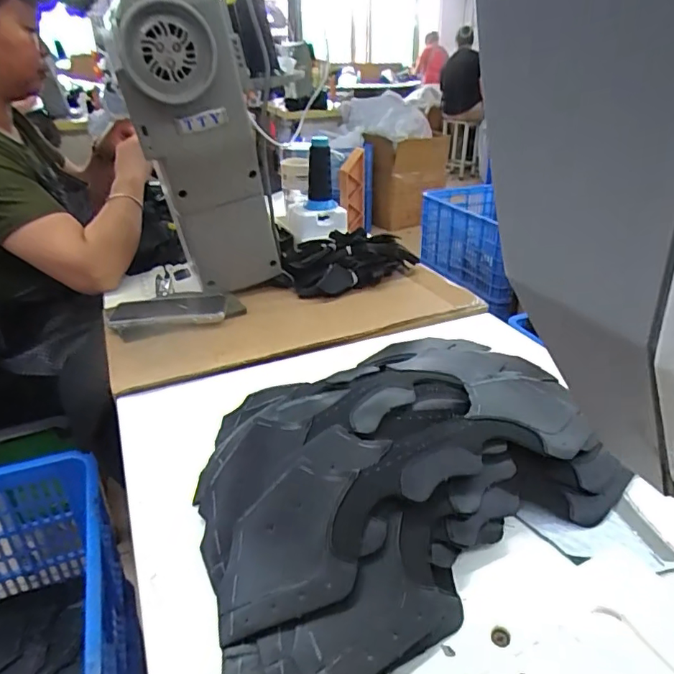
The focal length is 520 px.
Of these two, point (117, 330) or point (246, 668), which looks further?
point (117, 330)

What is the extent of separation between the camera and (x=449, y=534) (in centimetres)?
39.5

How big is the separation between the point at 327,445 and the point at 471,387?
0.159 m

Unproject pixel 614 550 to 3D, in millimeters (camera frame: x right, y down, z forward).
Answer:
(219, 168, 409)

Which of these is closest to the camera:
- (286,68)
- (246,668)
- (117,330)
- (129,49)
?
(246,668)

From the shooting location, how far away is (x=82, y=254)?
83.7 cm

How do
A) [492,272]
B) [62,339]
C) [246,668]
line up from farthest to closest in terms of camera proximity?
[492,272] > [62,339] > [246,668]

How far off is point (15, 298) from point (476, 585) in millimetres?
972

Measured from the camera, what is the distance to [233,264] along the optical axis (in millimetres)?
844

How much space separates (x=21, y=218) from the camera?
840mm

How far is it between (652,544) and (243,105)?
0.646 m

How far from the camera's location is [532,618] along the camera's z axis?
360 mm

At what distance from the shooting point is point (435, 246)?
233.6 centimetres

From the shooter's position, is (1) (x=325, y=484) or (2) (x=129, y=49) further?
(2) (x=129, y=49)

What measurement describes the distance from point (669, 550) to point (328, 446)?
284mm

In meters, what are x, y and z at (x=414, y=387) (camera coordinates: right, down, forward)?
(0.074, 0.048, 0.492)

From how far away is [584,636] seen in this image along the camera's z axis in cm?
34.1

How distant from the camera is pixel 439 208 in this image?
84.35 inches

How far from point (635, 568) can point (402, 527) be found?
17.9 cm

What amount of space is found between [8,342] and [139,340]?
0.414 metres

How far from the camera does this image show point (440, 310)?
792 millimetres

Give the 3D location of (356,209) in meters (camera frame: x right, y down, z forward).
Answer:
(0.035, -0.236, 0.961)

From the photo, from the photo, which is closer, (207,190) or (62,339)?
(207,190)
